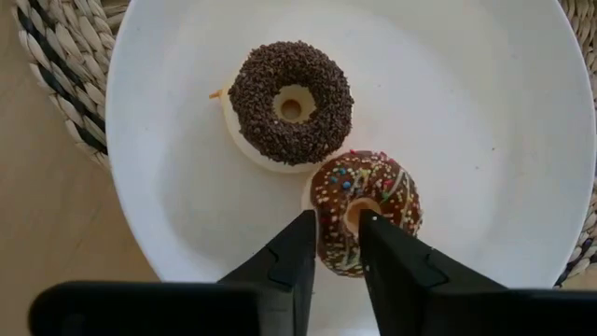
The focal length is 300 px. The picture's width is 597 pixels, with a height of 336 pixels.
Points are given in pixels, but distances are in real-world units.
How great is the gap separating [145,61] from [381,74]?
0.324 ft

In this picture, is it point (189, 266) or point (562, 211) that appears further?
point (562, 211)

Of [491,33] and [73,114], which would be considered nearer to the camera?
[73,114]

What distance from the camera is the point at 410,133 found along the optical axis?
142 millimetres

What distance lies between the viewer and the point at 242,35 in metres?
0.125

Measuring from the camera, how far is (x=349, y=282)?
0.129m

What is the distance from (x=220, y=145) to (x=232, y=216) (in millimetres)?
28

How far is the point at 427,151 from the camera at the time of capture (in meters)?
0.143

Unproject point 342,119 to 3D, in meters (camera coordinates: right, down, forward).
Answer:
(0.015, -0.019, 0.110)

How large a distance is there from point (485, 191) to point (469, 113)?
39 mm

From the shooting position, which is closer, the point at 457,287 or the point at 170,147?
the point at 457,287

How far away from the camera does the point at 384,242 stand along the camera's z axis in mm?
77

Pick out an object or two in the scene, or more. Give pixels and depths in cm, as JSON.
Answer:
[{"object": "white plate", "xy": [168, 140], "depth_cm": 10.9}, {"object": "sprinkled chocolate donut", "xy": [386, 183], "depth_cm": 10.7}, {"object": "chocolate-crumb donut", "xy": [290, 103], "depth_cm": 11.1}]

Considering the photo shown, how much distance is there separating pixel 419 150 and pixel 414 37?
55 mm

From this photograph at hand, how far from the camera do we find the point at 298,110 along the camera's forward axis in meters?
0.112

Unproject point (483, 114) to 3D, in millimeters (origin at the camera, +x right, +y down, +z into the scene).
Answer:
(91, -28, 150)

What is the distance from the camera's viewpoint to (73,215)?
0.119 m

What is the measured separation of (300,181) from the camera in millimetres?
129
